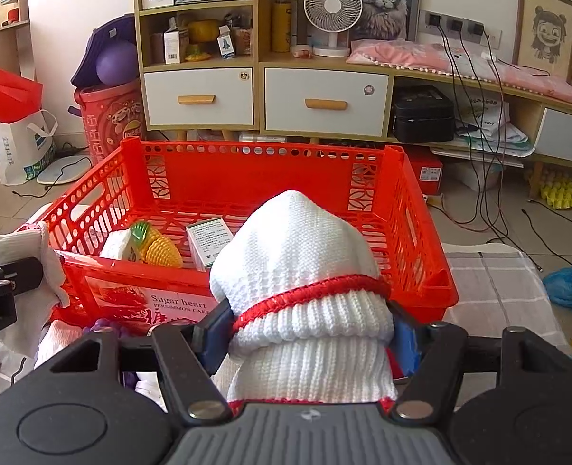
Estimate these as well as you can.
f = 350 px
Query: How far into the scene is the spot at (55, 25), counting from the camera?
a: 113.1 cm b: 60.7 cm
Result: a
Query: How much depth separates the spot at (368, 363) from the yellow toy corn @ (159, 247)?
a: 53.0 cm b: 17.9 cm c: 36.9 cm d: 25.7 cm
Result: d
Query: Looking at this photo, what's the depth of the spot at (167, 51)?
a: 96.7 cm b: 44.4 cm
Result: a
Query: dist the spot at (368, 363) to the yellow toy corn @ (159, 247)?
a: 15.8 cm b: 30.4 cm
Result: b
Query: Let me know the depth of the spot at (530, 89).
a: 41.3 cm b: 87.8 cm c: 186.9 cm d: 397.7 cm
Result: b
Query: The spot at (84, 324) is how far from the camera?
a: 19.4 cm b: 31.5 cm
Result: b
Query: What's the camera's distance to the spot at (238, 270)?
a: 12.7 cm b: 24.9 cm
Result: a
